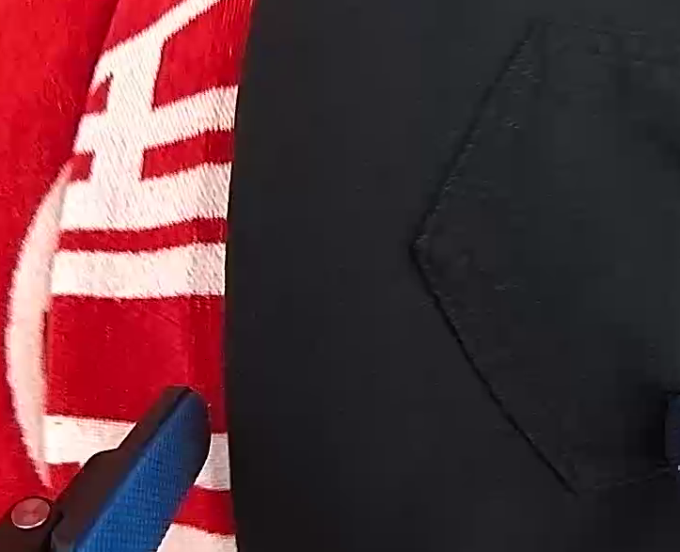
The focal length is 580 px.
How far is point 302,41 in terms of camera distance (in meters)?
0.103

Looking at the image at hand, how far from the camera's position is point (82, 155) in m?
0.202

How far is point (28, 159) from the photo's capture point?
0.660 ft

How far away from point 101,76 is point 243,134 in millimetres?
143

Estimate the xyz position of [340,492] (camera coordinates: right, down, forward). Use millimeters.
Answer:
(-1, 37, 94)

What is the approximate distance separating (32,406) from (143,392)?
50 millimetres

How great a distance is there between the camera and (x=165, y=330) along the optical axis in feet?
0.587

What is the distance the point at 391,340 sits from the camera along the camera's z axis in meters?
0.096

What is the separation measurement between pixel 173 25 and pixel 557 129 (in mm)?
168

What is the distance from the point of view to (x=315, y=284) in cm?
9.8

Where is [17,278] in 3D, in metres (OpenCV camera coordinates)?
(-0.120, 0.003, 0.192)

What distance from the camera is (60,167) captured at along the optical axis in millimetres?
205

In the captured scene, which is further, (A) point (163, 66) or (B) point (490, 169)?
(A) point (163, 66)

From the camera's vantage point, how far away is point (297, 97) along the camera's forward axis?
0.334ft

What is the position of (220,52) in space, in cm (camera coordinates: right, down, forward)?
(-4.5, -7.8, 19.4)

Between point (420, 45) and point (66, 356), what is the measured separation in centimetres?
15.6

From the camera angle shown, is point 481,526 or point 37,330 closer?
point 481,526

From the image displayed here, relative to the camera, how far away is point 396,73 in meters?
0.101

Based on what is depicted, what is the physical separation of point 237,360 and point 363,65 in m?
0.057

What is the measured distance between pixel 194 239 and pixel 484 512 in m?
0.124

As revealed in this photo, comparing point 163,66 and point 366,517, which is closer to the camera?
point 366,517
